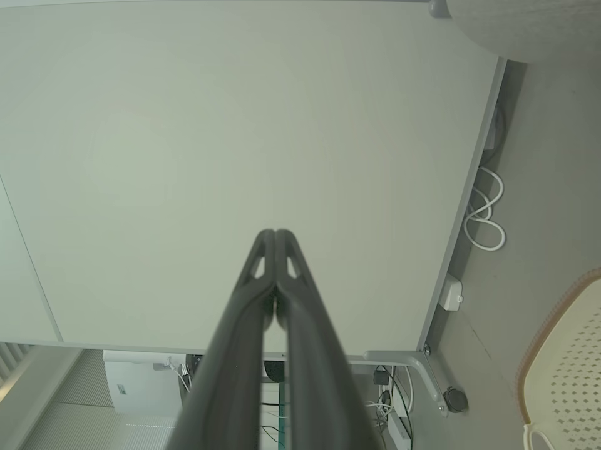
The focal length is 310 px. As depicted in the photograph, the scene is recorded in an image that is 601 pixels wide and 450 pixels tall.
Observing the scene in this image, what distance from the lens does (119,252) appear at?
2.703ft

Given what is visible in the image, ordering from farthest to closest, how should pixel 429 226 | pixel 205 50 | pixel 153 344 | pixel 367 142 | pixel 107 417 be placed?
pixel 107 417 → pixel 153 344 → pixel 429 226 → pixel 367 142 → pixel 205 50

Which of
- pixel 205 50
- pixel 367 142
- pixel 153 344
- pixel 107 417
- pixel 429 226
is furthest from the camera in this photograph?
pixel 107 417

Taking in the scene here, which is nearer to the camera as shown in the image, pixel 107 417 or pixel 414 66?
pixel 414 66

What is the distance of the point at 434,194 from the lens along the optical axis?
2.583 feet

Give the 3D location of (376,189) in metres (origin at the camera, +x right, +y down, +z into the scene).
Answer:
(0.186, -0.090, 0.773)

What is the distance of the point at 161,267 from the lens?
85.4 cm

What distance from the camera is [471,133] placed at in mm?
721

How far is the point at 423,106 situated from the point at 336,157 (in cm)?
21.6

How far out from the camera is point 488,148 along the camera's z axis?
764 mm

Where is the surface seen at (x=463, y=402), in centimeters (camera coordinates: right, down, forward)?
(46.2, 50.6, 88.7)

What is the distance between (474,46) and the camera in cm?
63.9

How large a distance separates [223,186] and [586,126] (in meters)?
0.727

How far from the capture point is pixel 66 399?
2397mm

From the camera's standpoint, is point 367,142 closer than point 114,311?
Yes

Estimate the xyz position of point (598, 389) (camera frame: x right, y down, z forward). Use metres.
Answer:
(0.456, 0.252, 0.472)

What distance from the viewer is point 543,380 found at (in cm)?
47.5

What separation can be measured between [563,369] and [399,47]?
24.92 inches

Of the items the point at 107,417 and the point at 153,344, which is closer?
the point at 153,344

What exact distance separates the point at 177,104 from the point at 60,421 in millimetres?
2994

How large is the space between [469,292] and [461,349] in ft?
0.591

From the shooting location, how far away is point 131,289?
0.884 m

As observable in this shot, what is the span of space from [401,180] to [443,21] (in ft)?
1.101
